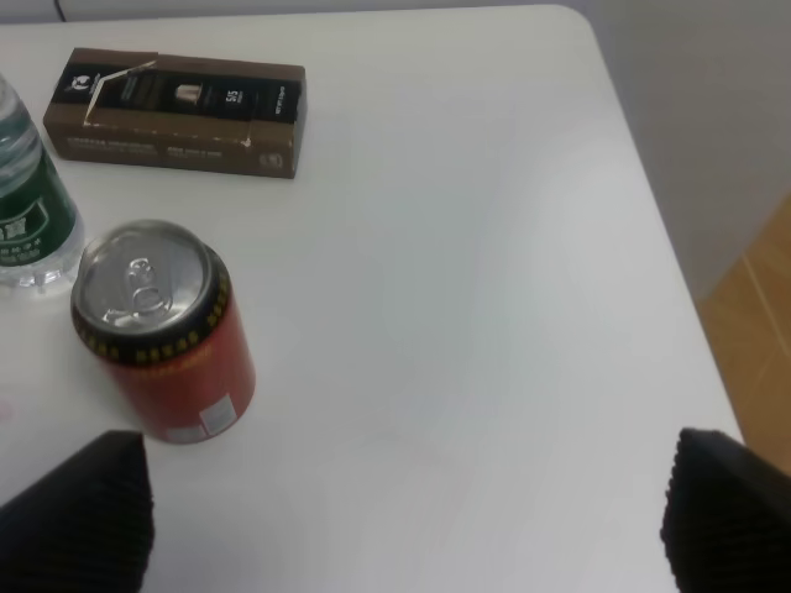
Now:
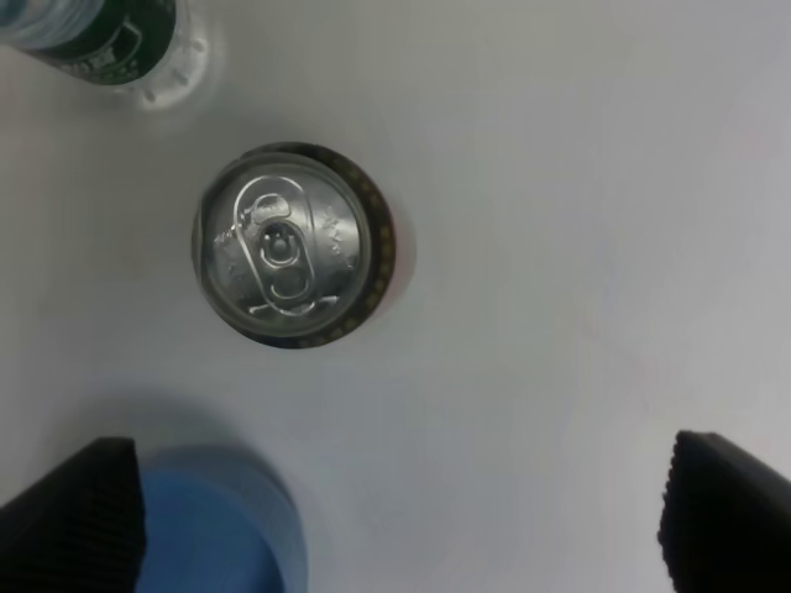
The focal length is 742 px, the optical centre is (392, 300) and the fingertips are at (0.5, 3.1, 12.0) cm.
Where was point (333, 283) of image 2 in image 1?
[180, 300]
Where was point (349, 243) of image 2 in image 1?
[195, 275]
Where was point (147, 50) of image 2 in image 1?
[50, 235]
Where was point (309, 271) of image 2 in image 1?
[164, 291]
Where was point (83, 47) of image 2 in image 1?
[4, 210]
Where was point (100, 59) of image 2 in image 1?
[14, 228]
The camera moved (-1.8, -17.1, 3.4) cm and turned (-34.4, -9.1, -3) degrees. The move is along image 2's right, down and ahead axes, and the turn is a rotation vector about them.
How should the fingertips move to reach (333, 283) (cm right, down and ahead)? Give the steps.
In image 1: (180, 300)
Lens distortion: small
Corrected for the turn = (180, 300) rotated by (34.4, 9.1, 3) degrees = (289, -210)
Shift in y = -210 - 283 = -493 px
Pixels from centre = -210 - 300 = -510 px
Depth = (focal length · move down - pixels from centre · move ahead) / shift = (742 · (-17.1) - (-510) · 3.4) / (-493) = (-12688.2 - (-1734)) / (-493) = -10954.2 / (-493) = 22.2 cm
Right of the camera = (x - centre x) · depth / focal length = (333 - 392) · 22.2 / 742 = -1.8 cm
Down from the camera = (y - centre y) · depth / focal length = (283 - 300) · 22.2 / 742 = -0.5 cm
Offset = (right, down, depth) - fingertips = (-1.8, -0.5, 22.2) - (0.5, 3.1, 12.0) = (-2.3, -3.6, 10.2) cm
Between the fingers? no
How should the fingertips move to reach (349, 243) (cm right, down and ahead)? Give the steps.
In image 1: (195, 275)
Lens distortion: small
Corrected for the turn = (195, 275) rotated by (34.4, 9.1, 3) degrees = (304, -247)
Shift in y = -247 - 243 = -490 px
Pixels from centre = -247 - 300 = -547 px
Depth = (focal length · move down - pixels from centre · move ahead) / shift = (742 · (-17.1) - (-547) · 3.4) / (-490) = (-12688.2 - (-1859.8)) / (-490) = -10828.4 / (-490) = 22.1 cm
Right of the camera = (x - centre x) · depth / focal length = (349 - 392) · 22.1 / 742 = -1.3 cm
Down from the camera = (y - centre y) · depth / focal length = (243 - 300) · 22.1 / 742 = -1.7 cm
Offset = (right, down, depth) - fingertips = (-1.3, -1.7, 22.1) - (0.5, 3.1, 12.0) = (-1.8, -4.8, 10.1) cm
Between the fingers? no
